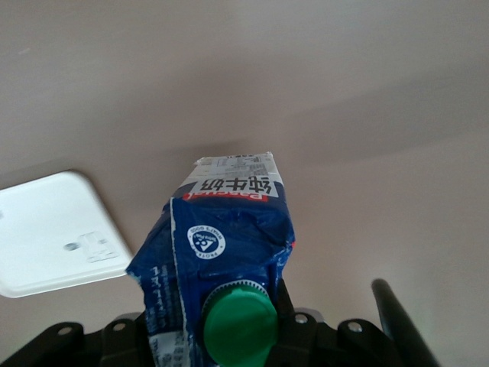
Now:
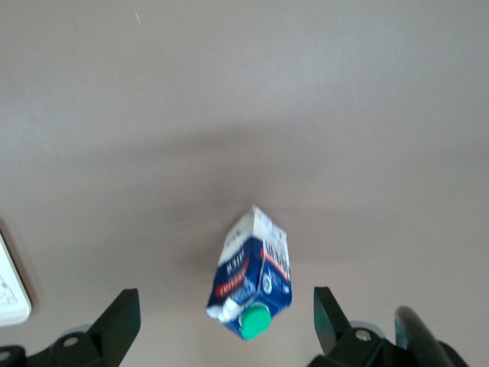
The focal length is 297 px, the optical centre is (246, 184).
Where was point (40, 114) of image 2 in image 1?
[115, 42]
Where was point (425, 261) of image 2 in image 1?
out of view
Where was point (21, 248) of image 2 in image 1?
[111, 202]
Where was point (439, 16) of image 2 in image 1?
out of view
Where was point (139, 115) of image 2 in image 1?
[236, 29]
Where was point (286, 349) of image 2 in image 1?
[396, 281]
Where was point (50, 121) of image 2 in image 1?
[128, 50]
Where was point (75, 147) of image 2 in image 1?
[160, 80]
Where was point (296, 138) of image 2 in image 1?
[437, 36]
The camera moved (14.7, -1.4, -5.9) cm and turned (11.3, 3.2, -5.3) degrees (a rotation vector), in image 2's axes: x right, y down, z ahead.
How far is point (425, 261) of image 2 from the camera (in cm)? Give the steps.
Match in image 1: out of view, so can't triangulate
Estimated depth ≈ 49.9 cm
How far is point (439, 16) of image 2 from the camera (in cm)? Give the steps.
Match in image 1: out of view, so can't triangulate
Estimated depth ≈ 40.1 cm
